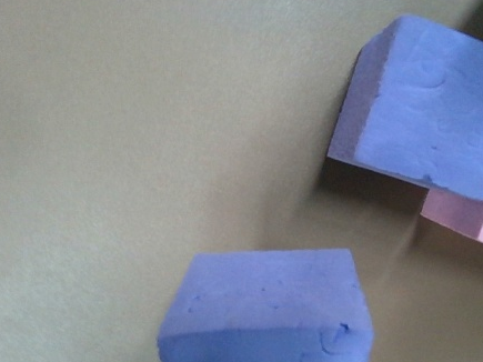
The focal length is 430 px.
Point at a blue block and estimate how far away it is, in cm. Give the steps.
Position in the image: (435, 97)
Edges: (405, 179), (460, 32)
Size in the image = sqrt((460 - 405)^2 + (179 - 32)^2) = 157 px
Actual size ≈ 6.0 cm
Distance = focal length * actual size / size in the image = 430 * 6.0 / 157 = 16.4 cm
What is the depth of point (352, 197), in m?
0.231
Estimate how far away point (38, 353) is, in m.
0.223
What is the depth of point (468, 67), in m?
0.167
